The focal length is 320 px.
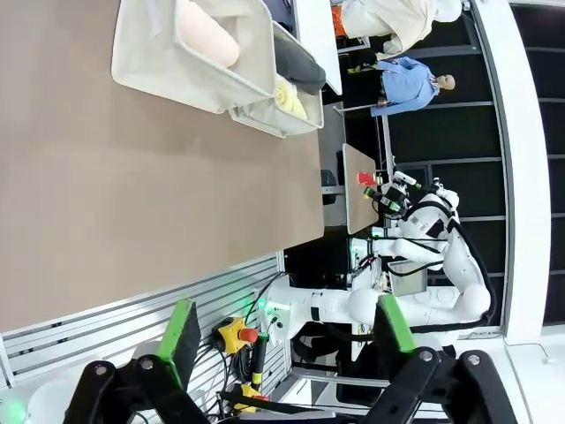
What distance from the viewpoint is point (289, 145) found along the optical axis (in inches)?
37.20

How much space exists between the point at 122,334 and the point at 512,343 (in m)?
4.89

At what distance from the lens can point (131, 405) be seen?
9.4 centimetres

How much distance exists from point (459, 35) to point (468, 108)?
1196mm

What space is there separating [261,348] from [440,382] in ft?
2.97

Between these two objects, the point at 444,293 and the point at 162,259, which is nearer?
the point at 162,259

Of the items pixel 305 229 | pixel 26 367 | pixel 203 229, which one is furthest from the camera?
pixel 305 229

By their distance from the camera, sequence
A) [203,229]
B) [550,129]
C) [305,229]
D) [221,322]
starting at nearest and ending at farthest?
[203,229], [221,322], [305,229], [550,129]

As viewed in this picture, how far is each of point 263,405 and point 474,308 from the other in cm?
61.6

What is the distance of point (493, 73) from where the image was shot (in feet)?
11.81

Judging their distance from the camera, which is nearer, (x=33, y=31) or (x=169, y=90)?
(x=33, y=31)

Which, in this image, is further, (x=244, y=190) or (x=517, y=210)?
(x=517, y=210)

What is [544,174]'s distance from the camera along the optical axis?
3.31m

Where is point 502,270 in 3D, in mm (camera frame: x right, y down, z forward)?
(3141, 759, 3758)

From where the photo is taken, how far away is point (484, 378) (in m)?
0.08

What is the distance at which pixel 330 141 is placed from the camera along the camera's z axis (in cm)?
423.1

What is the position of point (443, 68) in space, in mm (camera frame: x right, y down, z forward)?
(2438, -2240, 4041)

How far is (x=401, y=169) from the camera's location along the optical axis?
14.719 ft

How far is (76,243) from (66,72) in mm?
226

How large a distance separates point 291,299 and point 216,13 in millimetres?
849

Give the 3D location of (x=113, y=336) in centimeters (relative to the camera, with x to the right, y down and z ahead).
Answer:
(-32.8, 23.3, 53.5)

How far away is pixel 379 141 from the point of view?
447.1 cm

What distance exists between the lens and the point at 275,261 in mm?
1139
